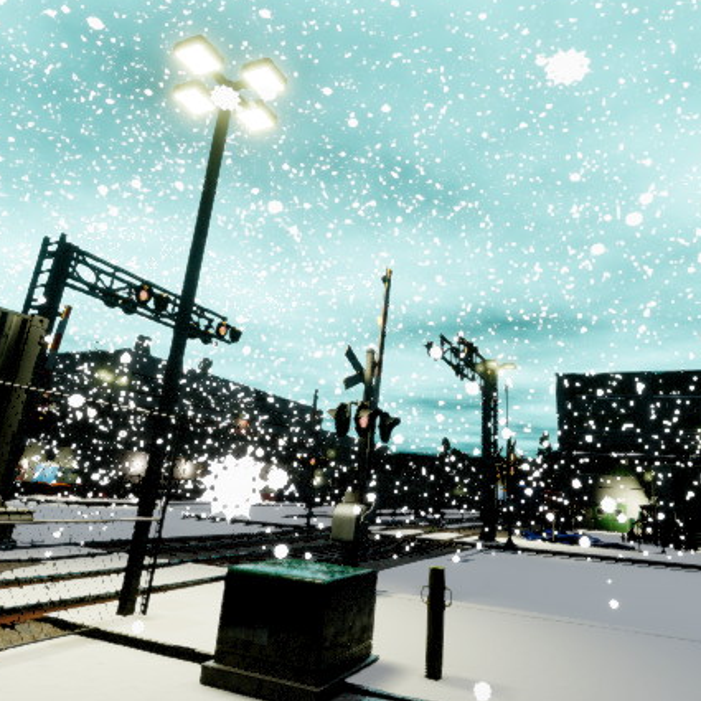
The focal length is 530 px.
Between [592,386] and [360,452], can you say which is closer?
[360,452]

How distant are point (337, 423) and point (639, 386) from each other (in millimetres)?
6335

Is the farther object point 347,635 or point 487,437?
point 487,437

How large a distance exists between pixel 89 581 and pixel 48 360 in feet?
33.2

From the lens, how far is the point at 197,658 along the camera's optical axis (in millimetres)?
6933

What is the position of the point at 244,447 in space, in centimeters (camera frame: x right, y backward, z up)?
(-1404, -7541, -1321)

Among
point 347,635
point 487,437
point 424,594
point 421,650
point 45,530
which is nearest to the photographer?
point 347,635

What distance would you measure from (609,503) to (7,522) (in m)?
7.21

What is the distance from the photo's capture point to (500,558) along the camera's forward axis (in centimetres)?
2178

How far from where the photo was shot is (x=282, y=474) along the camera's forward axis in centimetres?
316

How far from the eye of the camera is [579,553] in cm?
2308

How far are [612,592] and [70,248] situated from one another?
19350 mm

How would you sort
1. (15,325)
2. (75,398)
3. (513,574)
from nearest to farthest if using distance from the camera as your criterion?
(75,398), (15,325), (513,574)

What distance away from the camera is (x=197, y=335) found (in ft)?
75.7

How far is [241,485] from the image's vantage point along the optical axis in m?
1.63

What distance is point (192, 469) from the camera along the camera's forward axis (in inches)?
2629

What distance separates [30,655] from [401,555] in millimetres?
14776

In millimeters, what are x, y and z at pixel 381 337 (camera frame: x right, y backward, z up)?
(845, -12995, 352)

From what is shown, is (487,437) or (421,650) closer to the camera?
(421,650)

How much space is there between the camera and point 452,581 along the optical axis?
15123 mm

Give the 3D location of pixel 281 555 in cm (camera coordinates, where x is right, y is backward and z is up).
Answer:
(-72, -604, -223)

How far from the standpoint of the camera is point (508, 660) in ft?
23.0

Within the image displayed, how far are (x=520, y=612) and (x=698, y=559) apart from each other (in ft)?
62.4
